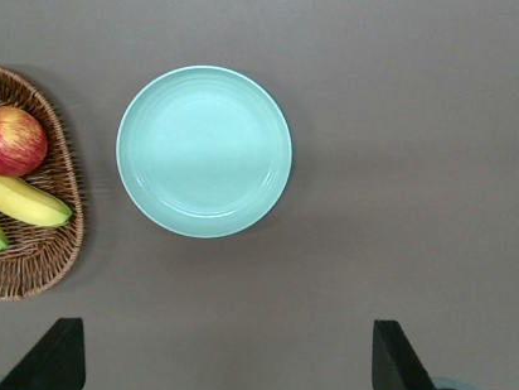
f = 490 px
> I'm about to grab the pale mint-green plate at (204,152). How wide is it? Use a full sentence.
The breadth of the pale mint-green plate at (204,152) is about 7.7 inches.
> Say the depth of the pale mint-green plate at (204,152). Use a full sentence.
The depth of the pale mint-green plate at (204,152) is 22.5 inches.
